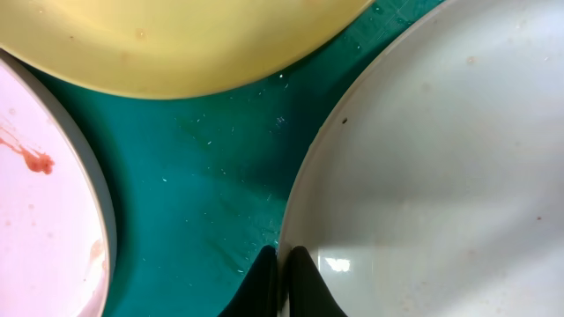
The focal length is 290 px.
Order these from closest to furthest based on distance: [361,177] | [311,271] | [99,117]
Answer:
[311,271], [361,177], [99,117]

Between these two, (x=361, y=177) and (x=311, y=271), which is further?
(x=361, y=177)

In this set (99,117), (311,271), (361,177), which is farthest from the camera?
(99,117)

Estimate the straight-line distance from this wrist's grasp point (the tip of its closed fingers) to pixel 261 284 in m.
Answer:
0.029

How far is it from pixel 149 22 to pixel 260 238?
9.6cm

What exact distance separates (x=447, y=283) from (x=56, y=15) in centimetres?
17.5

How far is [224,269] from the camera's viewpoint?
13.3 cm

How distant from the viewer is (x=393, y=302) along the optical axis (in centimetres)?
10.8

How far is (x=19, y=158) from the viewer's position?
4.96 inches

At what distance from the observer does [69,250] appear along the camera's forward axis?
0.136m

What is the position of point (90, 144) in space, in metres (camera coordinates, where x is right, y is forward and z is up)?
(-0.085, 0.124, 0.006)

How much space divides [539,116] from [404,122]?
4.1 centimetres

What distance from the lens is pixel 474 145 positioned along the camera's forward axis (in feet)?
0.300

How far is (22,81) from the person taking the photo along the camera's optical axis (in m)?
0.109

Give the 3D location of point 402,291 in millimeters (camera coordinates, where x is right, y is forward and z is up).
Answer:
(44, 107, -50)

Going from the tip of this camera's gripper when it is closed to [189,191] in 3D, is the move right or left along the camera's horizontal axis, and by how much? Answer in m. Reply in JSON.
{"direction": "left", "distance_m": 0.040}

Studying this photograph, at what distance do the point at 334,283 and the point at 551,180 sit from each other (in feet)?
0.262

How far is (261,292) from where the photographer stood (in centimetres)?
6.4

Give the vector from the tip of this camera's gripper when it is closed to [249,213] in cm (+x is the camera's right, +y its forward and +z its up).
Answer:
(-1.4, 2.8, 1.0)

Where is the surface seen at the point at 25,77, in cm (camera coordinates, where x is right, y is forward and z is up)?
(-10.2, 11.1, 3.3)

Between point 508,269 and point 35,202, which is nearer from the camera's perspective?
point 508,269

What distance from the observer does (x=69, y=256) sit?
0.137 meters

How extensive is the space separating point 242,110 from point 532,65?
0.094 meters

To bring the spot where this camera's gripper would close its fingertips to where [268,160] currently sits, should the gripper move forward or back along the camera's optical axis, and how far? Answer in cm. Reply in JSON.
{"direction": "forward", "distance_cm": 2.0}

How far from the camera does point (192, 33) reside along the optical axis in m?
0.103
